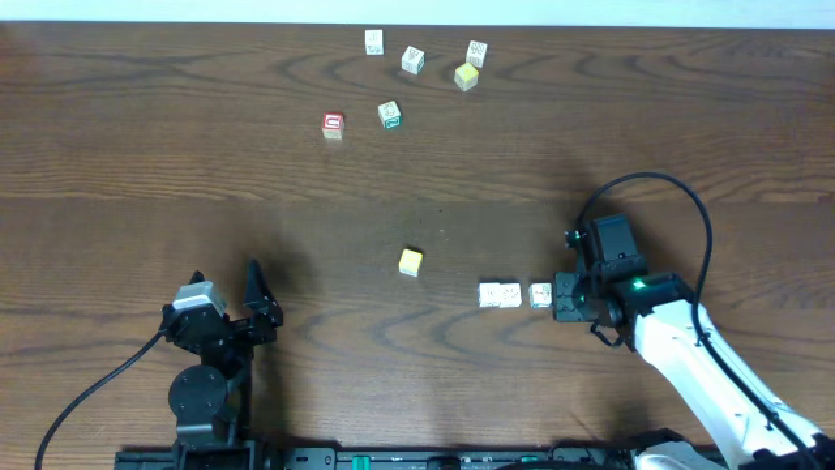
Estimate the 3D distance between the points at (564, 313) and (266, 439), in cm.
40.7
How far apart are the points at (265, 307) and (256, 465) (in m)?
0.175
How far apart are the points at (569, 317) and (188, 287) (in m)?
0.483
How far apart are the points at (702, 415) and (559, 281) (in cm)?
28.8
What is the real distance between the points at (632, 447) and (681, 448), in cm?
5.5
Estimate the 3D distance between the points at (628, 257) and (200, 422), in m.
0.479
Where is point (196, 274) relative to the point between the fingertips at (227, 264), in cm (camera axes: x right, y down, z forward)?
-3.6, 1.3, -1.0
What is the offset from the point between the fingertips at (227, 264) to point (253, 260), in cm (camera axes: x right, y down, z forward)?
3.7, -0.6, -1.5
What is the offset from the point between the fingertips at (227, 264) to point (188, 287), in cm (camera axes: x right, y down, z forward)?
-4.0, 2.7, -2.6
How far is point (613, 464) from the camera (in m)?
0.709
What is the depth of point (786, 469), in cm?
42.2
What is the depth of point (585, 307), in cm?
74.2
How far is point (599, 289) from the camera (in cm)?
69.5
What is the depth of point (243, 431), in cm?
67.2
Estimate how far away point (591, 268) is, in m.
0.692
